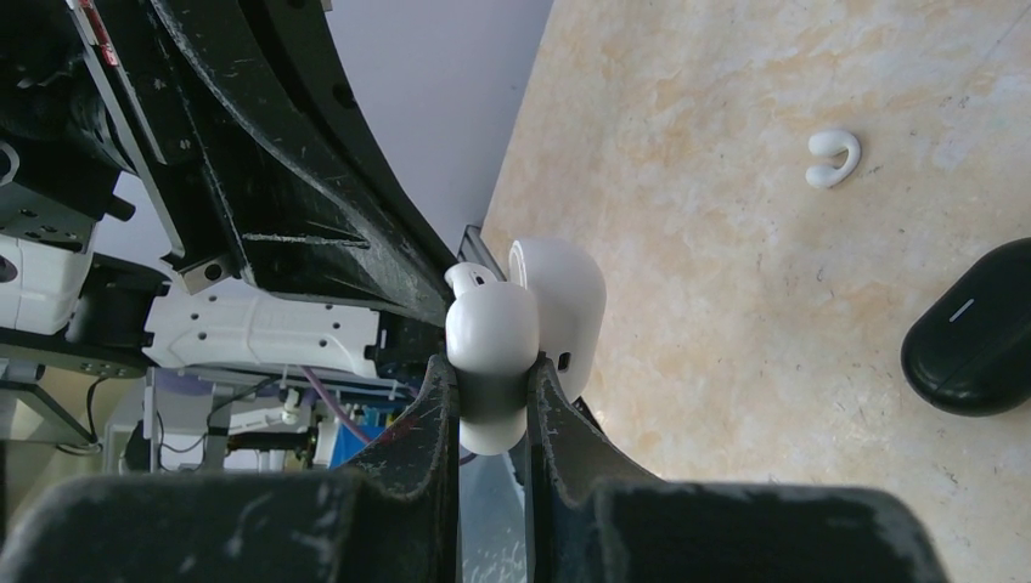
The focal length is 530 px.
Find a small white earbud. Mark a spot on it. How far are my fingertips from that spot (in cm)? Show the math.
Where the fingertips would meet: at (501, 367), depth ≈ 14.9 cm
Small white earbud: at (832, 142), depth ≈ 25.2 cm
Forward = object depth − fingertip depth = 25.2 − 14.9 = 10.3 cm
Right of the fingertips ≈ 15.7 cm
Down from the fingertips ≈ -9.4 cm
Straight-line distance = √(forward² + right² + down²) = √(10.3² + 15.7² + (-9.4)²) = 21.0 cm
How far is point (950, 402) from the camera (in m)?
0.18
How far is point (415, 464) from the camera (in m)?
0.08
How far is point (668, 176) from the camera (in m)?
0.38
